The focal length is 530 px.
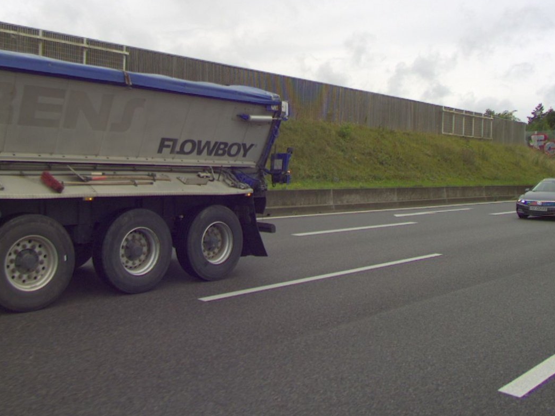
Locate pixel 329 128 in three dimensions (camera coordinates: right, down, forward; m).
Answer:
(3.07, -4.68, 32.61)

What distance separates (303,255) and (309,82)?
2592 centimetres

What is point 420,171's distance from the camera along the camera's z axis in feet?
109

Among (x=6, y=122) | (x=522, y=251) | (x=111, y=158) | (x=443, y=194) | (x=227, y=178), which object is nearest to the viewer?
(x=6, y=122)

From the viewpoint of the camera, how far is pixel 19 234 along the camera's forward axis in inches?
213

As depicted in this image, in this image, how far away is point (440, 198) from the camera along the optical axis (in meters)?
28.9

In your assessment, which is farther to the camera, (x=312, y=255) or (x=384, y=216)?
(x=384, y=216)

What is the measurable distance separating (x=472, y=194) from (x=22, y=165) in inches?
1151

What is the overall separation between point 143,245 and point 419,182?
23.2 metres

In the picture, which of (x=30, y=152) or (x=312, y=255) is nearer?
(x=30, y=152)

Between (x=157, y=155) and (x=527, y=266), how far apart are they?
6316 mm

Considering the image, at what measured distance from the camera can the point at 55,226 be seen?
18.8ft

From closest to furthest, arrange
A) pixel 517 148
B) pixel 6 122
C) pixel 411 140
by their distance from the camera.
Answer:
pixel 6 122 → pixel 411 140 → pixel 517 148

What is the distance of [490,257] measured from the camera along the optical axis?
1021cm

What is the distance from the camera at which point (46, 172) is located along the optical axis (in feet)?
19.7

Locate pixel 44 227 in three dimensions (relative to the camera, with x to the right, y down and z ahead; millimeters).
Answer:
(-2618, 214, 5711)

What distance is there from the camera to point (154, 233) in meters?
6.88

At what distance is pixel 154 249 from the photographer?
6.88 meters

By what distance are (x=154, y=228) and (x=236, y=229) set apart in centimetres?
160

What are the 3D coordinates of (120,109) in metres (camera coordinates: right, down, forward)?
(-1.99, -1.19, 6.48)

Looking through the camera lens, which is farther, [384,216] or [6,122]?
[384,216]

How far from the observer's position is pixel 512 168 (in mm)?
46211

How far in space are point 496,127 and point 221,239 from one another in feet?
174
